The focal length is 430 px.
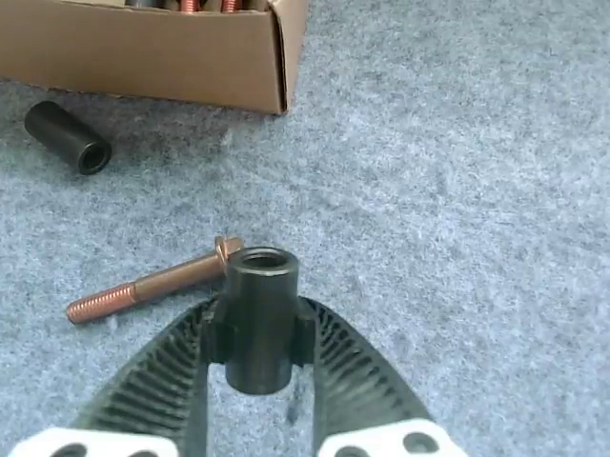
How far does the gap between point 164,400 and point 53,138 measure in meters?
0.146

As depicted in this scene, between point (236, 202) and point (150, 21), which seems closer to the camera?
point (150, 21)

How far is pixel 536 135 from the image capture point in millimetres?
198

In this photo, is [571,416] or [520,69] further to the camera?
[520,69]

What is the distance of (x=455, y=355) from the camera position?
17.3 centimetres

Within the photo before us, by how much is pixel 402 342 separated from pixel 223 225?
8.9 centimetres

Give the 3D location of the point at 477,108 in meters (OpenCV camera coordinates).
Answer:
(0.083, -0.052, 0.202)

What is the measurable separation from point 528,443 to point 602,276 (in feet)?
0.244

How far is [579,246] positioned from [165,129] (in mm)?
189

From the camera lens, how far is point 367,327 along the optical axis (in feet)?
0.578

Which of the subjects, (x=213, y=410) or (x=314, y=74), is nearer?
(x=213, y=410)

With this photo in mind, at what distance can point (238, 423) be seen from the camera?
0.166m

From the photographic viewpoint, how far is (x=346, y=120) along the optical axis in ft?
0.662

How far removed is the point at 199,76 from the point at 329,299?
0.106 m

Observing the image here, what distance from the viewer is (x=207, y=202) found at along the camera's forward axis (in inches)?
7.55

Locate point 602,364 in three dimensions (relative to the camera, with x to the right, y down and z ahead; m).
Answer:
(0.120, 0.056, 0.170)

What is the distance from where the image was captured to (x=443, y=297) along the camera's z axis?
0.587ft

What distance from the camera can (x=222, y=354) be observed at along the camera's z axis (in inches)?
4.51

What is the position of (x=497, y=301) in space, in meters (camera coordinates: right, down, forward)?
(0.081, 0.033, 0.178)

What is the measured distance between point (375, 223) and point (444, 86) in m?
0.076

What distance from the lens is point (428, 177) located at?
0.193 metres
